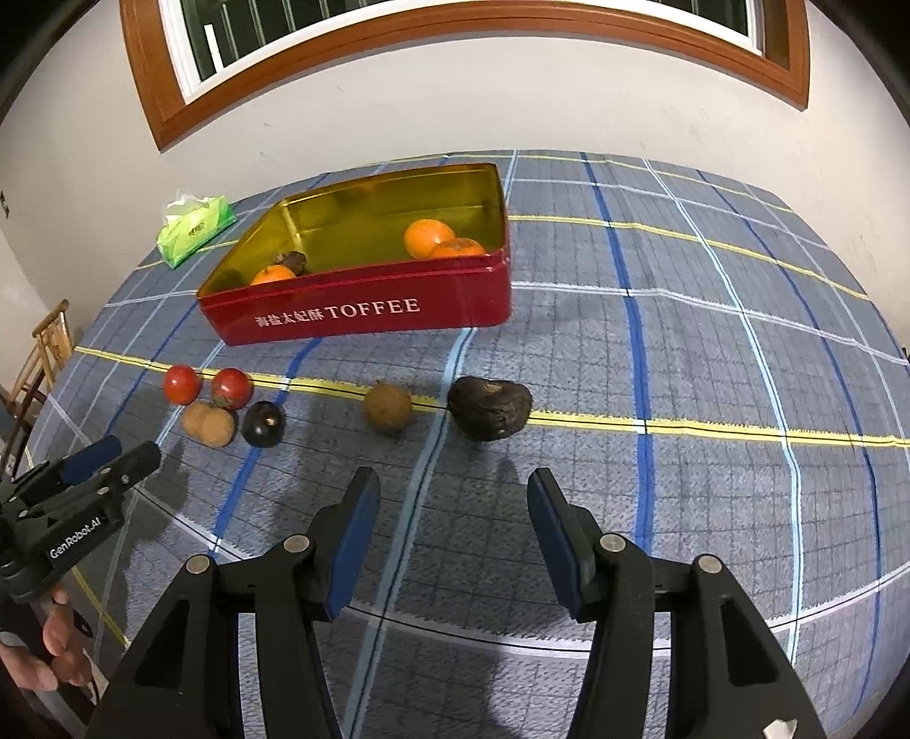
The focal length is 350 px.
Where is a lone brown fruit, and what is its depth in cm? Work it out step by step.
Pixel: (388, 407)
Edges: (363, 403), (413, 414)
Size in the image = √((413 - 363)² + (414 - 403)²) = 51 px
Real size ≈ 2.5 cm
Depth = focal length · real size / size in the image = 350 · 2.5 / 51 = 17.2 cm
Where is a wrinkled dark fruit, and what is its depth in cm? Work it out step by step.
Pixel: (490, 407)
Edges: (446, 405), (530, 415)
Size in the image = √((530 - 446)² + (415 - 405)²) = 85 px
Real size ≈ 3.8 cm
Depth = focal length · real size / size in the image = 350 · 3.8 / 85 = 15.6 cm
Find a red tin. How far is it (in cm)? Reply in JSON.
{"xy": [364, 310], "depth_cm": 20.9}
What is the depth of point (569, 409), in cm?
17.2
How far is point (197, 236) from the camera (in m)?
0.40
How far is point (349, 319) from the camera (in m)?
0.22
